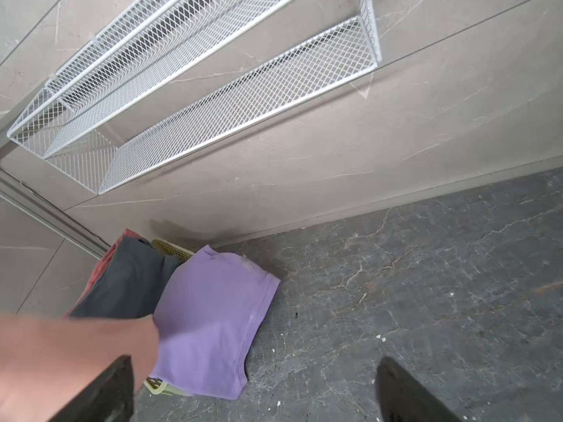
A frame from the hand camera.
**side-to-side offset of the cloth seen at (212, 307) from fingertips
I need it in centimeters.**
For the cloth seen at (212, 307): 6.4 centimeters to the left.

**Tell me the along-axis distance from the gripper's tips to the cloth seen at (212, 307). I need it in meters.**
0.259 meters or so.

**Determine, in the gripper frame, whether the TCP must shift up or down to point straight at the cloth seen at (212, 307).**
For pointing at the cloth seen at (212, 307), the required vertical shift in gripper coordinates is down.

